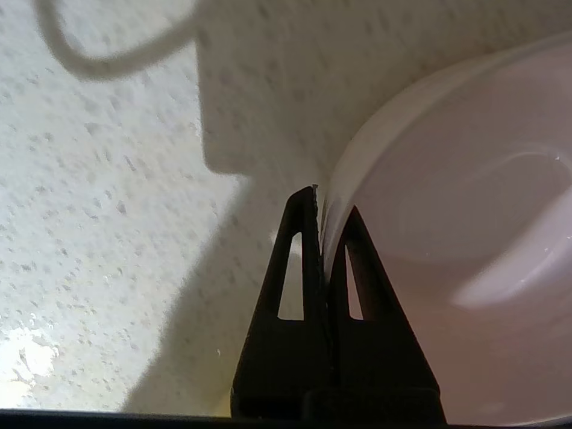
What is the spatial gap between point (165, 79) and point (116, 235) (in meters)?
0.070

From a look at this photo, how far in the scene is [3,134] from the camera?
13.8 cm

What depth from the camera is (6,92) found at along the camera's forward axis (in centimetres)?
12.9

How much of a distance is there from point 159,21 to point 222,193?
0.060 meters

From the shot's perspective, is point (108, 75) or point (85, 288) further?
point (85, 288)

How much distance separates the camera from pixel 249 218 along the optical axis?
15.3 cm

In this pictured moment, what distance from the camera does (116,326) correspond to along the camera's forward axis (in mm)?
192

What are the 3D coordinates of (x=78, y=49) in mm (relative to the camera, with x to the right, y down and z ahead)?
(-65, -52, 121)

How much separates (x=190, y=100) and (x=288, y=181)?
44mm

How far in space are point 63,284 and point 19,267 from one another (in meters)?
0.020

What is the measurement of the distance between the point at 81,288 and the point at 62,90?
0.093m

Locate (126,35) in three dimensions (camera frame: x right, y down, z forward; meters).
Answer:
(-0.049, -0.055, 0.118)

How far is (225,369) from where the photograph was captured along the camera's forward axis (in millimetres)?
202

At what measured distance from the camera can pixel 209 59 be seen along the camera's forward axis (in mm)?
122

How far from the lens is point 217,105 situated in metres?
0.130

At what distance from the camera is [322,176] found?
0.468 ft

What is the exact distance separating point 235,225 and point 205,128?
41mm

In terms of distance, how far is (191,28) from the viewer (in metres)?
0.117

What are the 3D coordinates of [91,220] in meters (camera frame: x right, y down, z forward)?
(-0.079, 0.003, 0.156)
